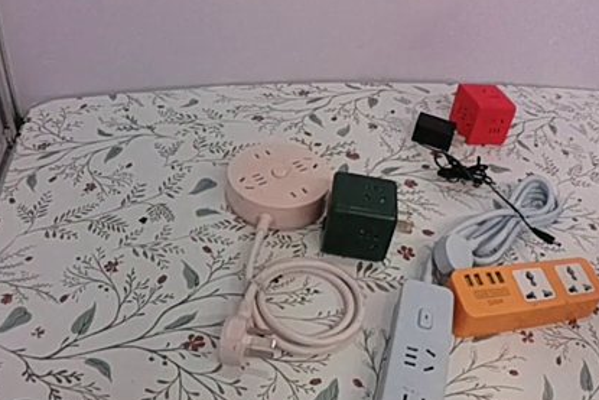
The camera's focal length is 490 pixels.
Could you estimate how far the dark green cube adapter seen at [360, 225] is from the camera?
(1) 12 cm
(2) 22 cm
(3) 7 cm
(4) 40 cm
4
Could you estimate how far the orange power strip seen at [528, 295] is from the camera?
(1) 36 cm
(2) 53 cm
1
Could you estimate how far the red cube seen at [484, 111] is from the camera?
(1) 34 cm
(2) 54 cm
2
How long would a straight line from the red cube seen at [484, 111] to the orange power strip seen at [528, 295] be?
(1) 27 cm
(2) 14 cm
1
